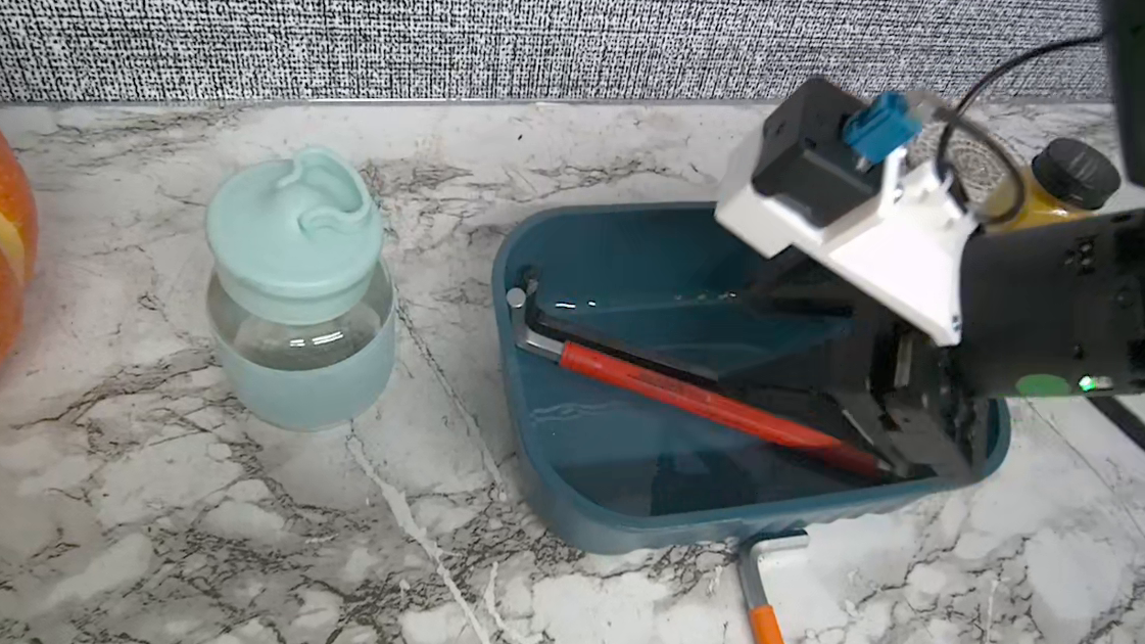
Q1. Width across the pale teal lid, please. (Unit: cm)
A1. It measures about 6.2 cm.

